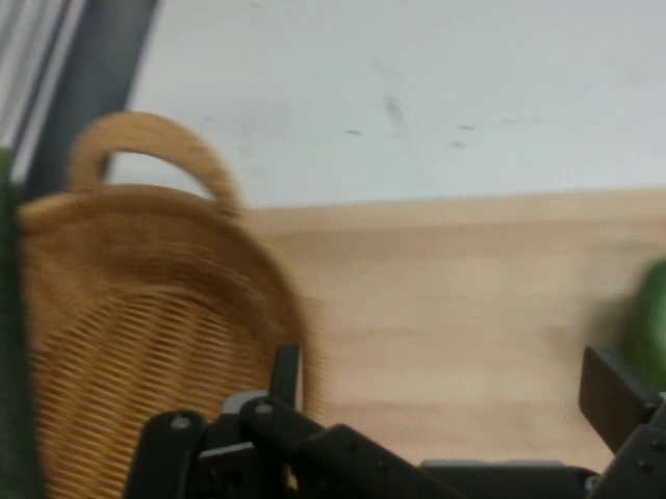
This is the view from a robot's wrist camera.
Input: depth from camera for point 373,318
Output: 0.414 meters.
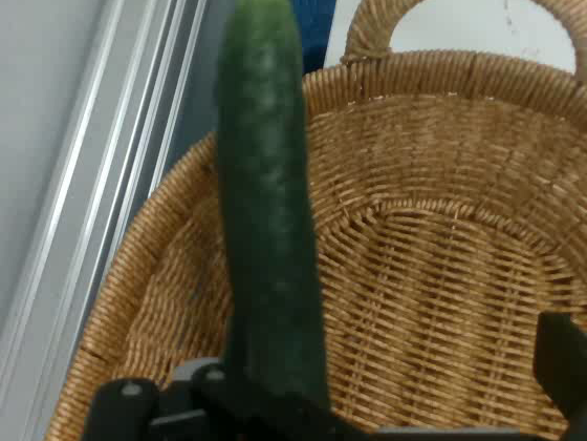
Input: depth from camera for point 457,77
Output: 0.268 meters.
